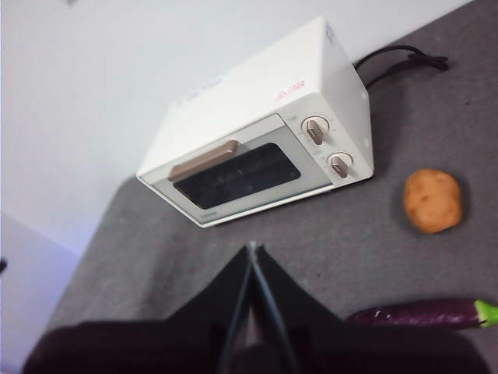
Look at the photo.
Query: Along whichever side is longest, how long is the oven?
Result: Roughly 41.3 centimeters at its longest.
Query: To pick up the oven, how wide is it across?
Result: It's about 25.6 centimeters across.
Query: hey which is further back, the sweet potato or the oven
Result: the oven
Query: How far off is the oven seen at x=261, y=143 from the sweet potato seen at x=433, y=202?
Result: Best guess: 23.8 centimeters.
